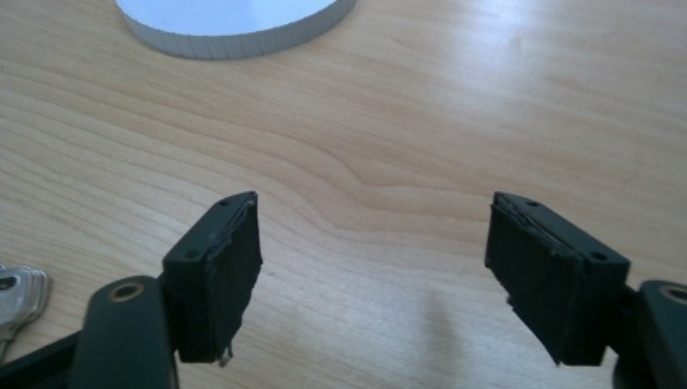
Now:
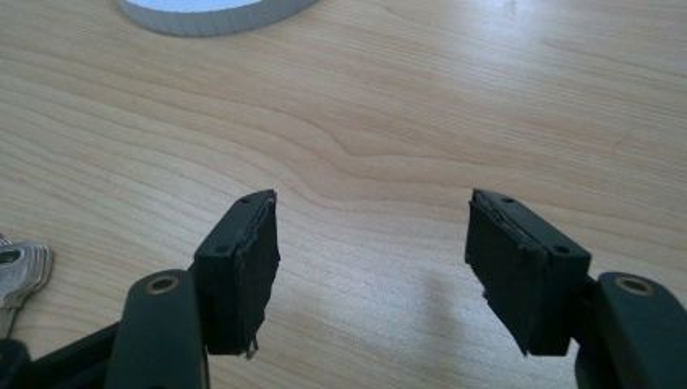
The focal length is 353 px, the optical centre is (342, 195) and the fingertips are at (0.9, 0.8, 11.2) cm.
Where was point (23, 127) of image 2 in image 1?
[24, 144]
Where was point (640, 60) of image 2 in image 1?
[643, 100]
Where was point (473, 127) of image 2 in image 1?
[486, 160]
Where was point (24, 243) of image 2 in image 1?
[20, 269]
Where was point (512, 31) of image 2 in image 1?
[519, 68]
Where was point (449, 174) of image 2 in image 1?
[464, 206]
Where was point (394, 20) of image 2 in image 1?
[404, 52]
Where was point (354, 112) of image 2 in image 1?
[367, 141]
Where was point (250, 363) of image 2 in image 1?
out of view
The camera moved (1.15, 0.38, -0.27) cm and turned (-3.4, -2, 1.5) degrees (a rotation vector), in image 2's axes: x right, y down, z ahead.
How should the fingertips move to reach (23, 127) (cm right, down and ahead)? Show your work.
In image 1: (24, 144)
Lens distortion: small
Without the rotation = (24, 144) rotated by (3.4, 2, -1.5) degrees = (41, 132)
Disparity in x = 41 - 23 = 18 px
Pixels from centre = 41 - 342 = -301 px
Depth = (focal length * move right - pixels from centre * move ahead) / disparity = (353 * 1.15 - (-301) * (-0.27)) / 18 = (405.95 - 81.27) / 18 = 324.68 / 18 = 18.0 cm
Right of the camera = (x - centre x) * depth / focal length = (23 - 342) * 18.0 / 353 = -16.3 cm
Down from the camera = (y - centre y) * depth / focal length = (127 - 195) * 18.0 / 353 = -3.5 cm
From the fingertips = (right, down, depth) - fingertips = (-16.3, -3.5, 18.0) - (0.9, 0.8, 11.2) = (-17.2, -4.3, 6.8) cm
Would the fingertips close on that exact spot? no
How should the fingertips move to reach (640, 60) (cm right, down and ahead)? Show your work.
In image 1: (643, 100)
Lens distortion: small
Without the rotation = (643, 100) rotated by (3.4, 2, -1.5) degrees = (668, 65)
Disparity in x = 668 - 640 = 28 px
Pixels from centre = 668 - 342 = 326 px
Depth = (focal length * move right - pixels from centre * move ahead) / disparity = (353 * 1.15 - 326 * (-0.27)) / 28 = (405.95 - (-88.02)) / 28 = 493.97 / 28 = 17.6 cm
Right of the camera ≈ 15.1 cm
Down from the camera ≈ -6.8 cm
From the fingertips = (right, down, depth) - fingertips = (15.1, -6.8, 17.6) - (0.9, 0.8, 11.2) = (14.2, -7.6, 6.4) cm
Would the fingertips close on that exact spot? no
